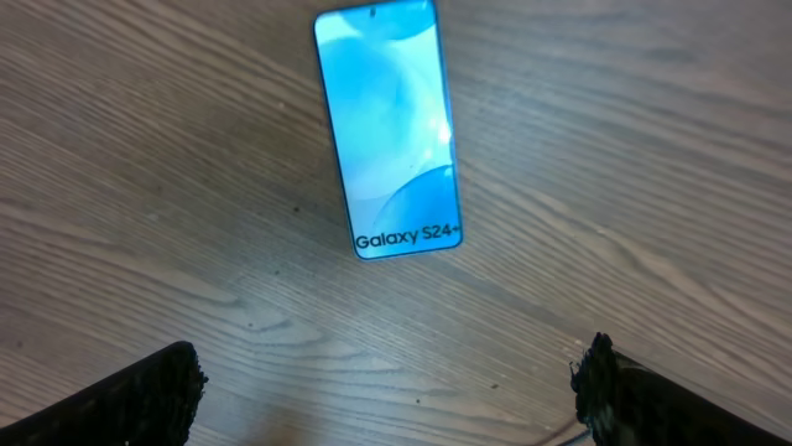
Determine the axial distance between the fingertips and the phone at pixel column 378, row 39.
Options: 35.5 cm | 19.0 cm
19.0 cm
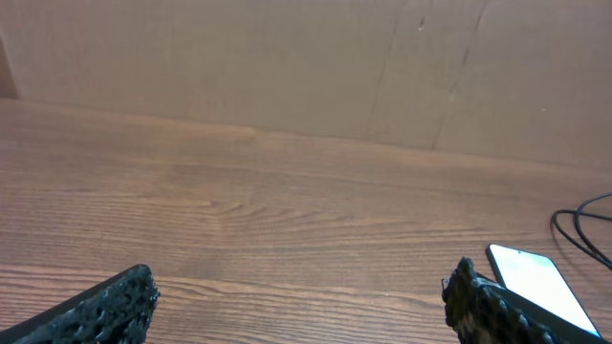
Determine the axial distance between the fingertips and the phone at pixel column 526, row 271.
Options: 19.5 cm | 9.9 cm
19.5 cm
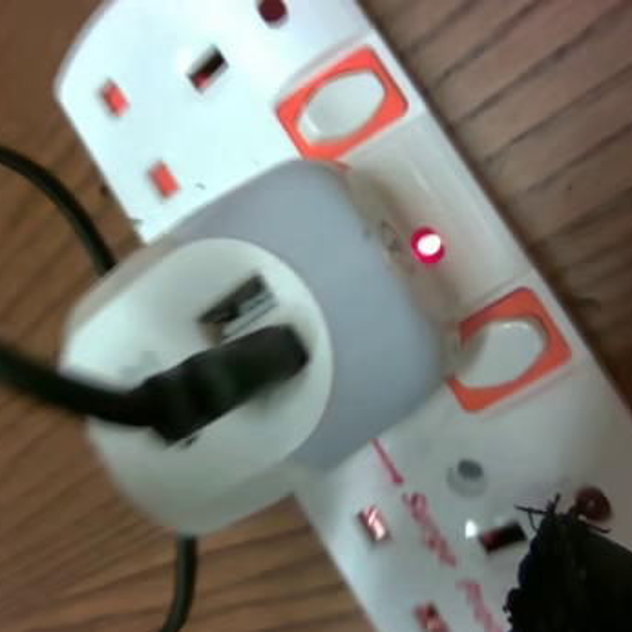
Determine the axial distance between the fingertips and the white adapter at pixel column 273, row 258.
1.0 cm
